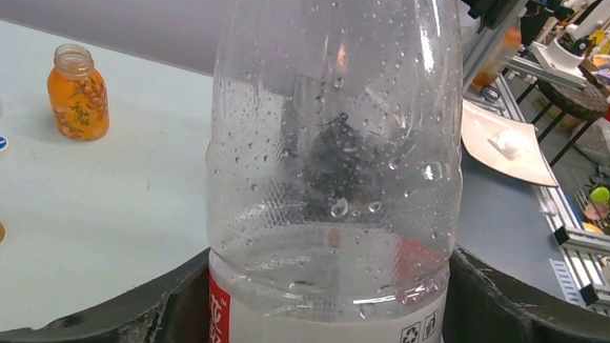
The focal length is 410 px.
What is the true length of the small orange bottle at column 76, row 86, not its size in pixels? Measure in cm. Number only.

12.0

